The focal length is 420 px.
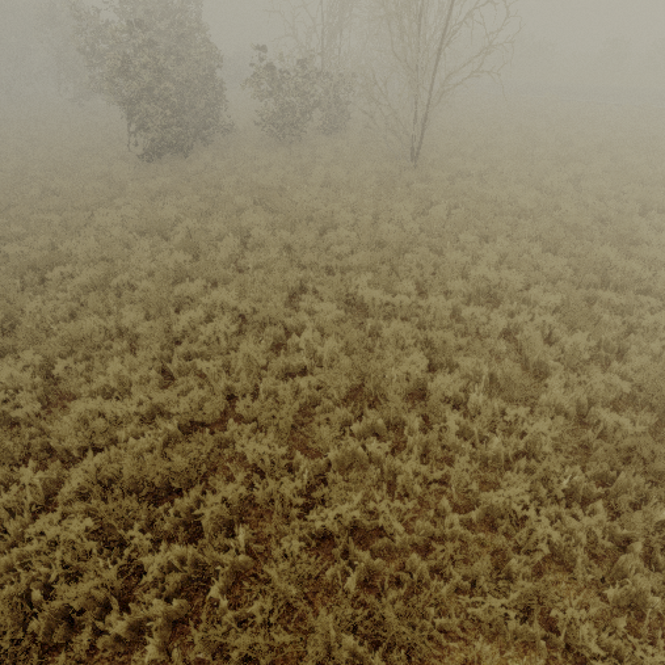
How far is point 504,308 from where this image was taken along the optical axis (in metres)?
7.81

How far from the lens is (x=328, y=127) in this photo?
2027 cm

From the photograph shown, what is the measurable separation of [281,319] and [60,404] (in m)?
3.76

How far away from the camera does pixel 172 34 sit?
1830cm

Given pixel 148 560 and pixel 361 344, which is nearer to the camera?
pixel 148 560

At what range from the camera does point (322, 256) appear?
9.90 metres

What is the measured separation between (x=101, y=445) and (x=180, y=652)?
9.60 feet

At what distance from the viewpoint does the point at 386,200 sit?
1288cm

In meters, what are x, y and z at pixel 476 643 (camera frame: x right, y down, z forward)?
(1.35, 2.88, 3.89)

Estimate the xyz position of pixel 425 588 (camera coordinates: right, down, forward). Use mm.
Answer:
(976, 2643, 4364)

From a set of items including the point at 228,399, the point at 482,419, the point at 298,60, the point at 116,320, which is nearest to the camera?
the point at 482,419

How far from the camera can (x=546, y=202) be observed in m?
11.3

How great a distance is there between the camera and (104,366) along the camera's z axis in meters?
7.26

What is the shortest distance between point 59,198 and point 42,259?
5.03m

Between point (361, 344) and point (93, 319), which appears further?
point (93, 319)

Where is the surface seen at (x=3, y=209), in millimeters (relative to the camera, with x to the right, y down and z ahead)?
(-10562, -4002, 14098)

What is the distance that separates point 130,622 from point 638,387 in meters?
7.10

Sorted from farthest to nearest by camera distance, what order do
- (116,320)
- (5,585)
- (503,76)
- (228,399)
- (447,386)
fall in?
1. (503,76)
2. (116,320)
3. (228,399)
4. (447,386)
5. (5,585)

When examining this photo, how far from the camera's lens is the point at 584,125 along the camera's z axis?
18.7 meters

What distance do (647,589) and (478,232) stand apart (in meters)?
8.51

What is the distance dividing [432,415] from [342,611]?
8.71ft

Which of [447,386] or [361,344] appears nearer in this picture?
[447,386]

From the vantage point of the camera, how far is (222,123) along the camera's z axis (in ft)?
63.2
